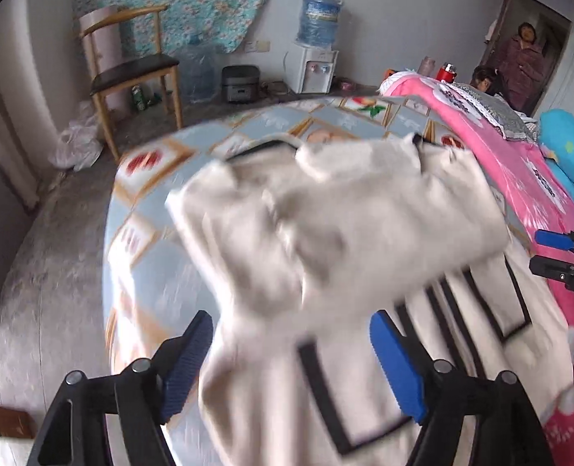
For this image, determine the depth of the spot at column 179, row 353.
7.5 cm
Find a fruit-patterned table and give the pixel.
column 144, row 238
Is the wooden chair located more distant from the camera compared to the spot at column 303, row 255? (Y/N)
Y
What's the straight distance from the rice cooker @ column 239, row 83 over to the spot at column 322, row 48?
55.4 cm
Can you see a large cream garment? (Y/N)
Y
